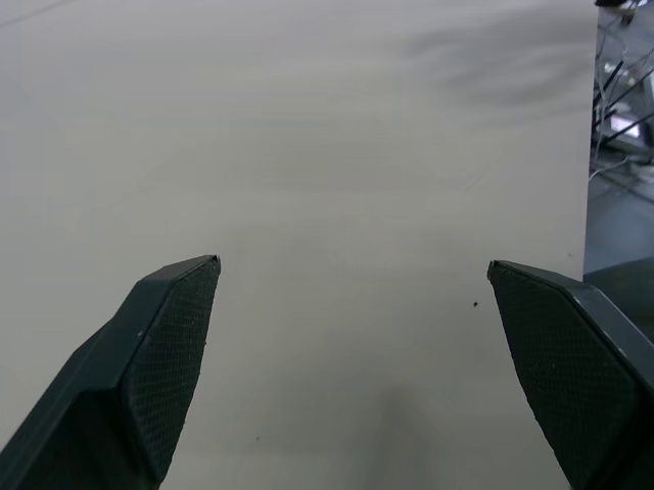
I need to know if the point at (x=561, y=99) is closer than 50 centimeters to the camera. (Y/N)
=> Y
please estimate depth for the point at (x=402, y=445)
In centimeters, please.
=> Approximately 9.8 centimeters.
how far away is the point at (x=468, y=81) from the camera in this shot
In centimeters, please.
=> Approximately 24.8 centimeters.
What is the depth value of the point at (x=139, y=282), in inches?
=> I'd estimate 3.0 inches.
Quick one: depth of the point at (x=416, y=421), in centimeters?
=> I'd estimate 10.1 centimeters.
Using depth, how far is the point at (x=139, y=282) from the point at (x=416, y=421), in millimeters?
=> About 73 millimeters.
